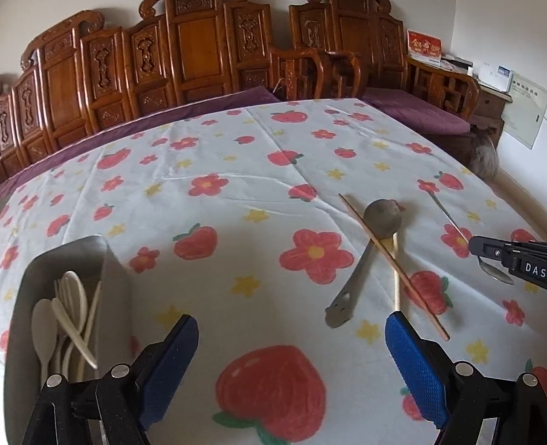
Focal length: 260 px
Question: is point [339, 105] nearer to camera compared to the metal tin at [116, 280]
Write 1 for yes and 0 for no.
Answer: 0

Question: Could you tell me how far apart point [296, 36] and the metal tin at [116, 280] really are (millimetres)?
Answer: 1332mm

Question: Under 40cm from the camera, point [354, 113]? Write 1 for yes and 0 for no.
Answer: 0

